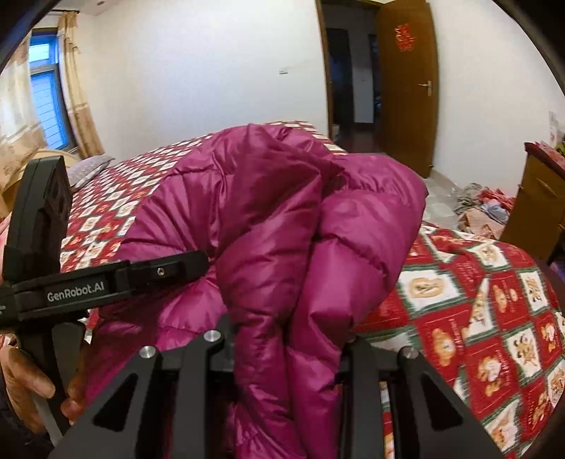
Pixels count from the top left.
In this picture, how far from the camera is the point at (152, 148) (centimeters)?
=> roughly 200.3 centimeters
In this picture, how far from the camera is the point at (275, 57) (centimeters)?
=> roughly 162.3 centimeters
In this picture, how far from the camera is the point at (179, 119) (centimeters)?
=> roughly 188.3 centimeters
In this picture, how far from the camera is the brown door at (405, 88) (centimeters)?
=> roughly 156.7 centimeters
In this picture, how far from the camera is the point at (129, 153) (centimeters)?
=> roughly 196.2 centimeters
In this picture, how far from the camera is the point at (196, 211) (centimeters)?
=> roughly 13.2 centimeters
